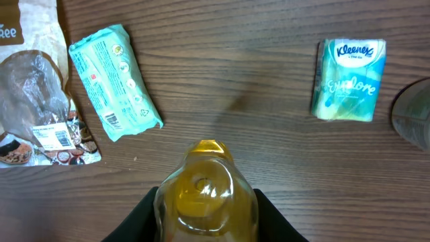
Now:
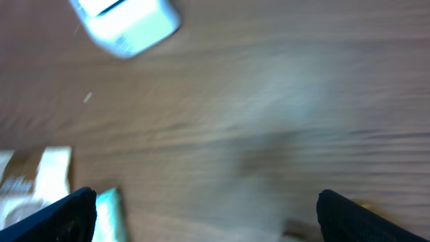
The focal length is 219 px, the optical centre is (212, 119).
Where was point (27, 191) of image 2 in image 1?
[14, 37]
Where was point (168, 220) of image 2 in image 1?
[188, 52]
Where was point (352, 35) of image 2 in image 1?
out of view
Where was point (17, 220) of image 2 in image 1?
[12, 72]
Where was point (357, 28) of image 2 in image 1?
out of view
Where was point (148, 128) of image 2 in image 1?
out of view
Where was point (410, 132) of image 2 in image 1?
out of view
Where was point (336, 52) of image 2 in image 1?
out of view
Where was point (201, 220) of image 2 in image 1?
[227, 45]
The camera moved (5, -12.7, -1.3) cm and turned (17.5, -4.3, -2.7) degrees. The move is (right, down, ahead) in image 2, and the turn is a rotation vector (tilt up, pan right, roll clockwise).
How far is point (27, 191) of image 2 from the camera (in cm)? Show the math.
In image 1: (14, 37)
Lens distortion: small
Corrected for the turn = (14, 37) rotated by (-17.5, 4.3, 2.7) degrees = (55, 102)
Shift in y = 102 - 191 = -89 px
Pixels from centre = 102 - 119 = -17 px
Depth = (focal length * move down - pixels from centre * move ahead) / shift = (219 * (-12.7) - (-17) * (-1.3)) / (-89) = (-2781.3 - 22.1) / (-89) = -2803.4 / (-89) = 31.5 cm
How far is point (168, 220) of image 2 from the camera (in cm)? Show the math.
In image 1: (188, 52)
Lens distortion: small
Corrected for the turn = (188, 52) rotated by (-17.5, 4.3, 2.7) degrees = (207, 120)
Shift in y = 120 - 220 = -100 px
Pixels from centre = 120 - 119 = 1 px
Depth = (focal length * move down - pixels from centre * move ahead) / shift = (219 * (-12.7) - 1 * (-1.3)) / (-100) = (-2781.3 - (-1.3)) / (-100) = -2780 / (-100) = 27.8 cm
